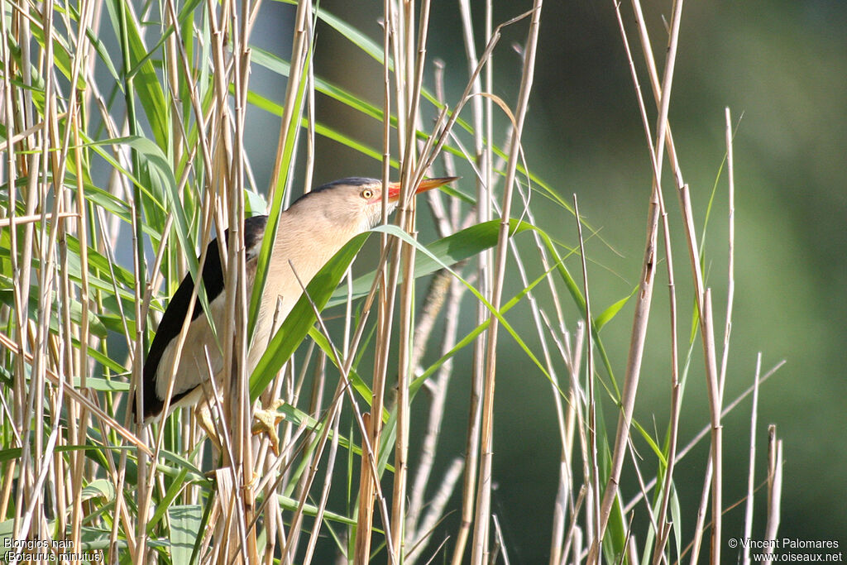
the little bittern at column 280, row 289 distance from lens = 815 millimetres
